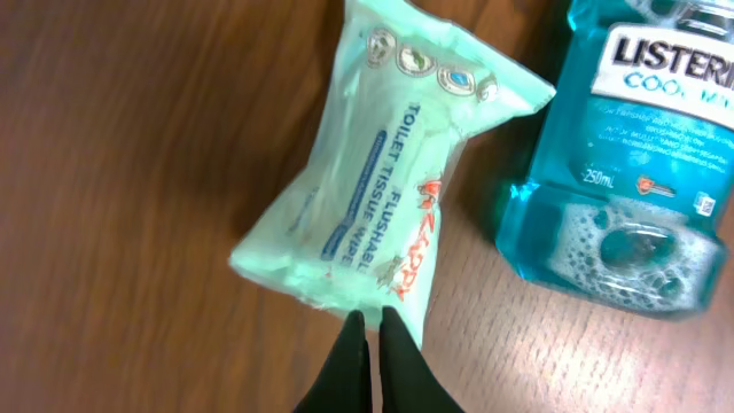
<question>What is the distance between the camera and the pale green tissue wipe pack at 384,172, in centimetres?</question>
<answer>Approximately 12.2cm</answer>
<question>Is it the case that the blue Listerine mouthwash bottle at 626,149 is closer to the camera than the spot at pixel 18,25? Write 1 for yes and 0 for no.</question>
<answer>1</answer>
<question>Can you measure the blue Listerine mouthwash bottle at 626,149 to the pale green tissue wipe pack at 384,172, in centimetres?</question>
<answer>Approximately 8.7cm</answer>
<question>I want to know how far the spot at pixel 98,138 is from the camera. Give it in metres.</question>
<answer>Approximately 0.169m</answer>
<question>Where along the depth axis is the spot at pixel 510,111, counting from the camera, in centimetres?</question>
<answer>Approximately 13.5cm</answer>
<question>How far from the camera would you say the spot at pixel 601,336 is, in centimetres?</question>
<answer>Approximately 17.0cm</answer>
